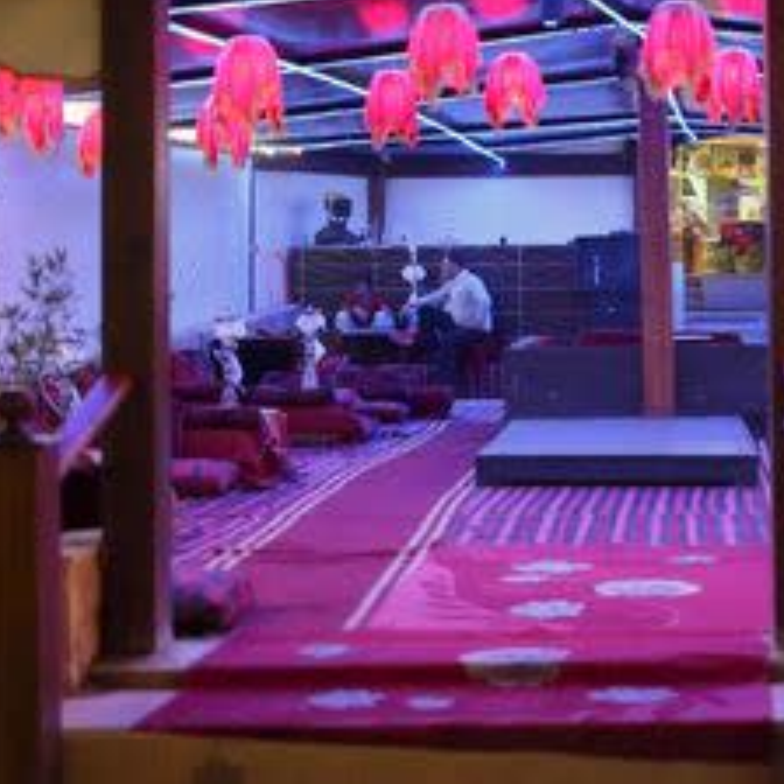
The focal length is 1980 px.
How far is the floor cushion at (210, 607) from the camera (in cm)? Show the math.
Opposite edges: (170, 603), (250, 603)
True span ≈ 29.0 cm
Span in the image = 250 − 170 = 80 px
Distance = focal length × true span ÷ span in the image = 1980 × 29.0 ÷ 80 = 717.8 cm
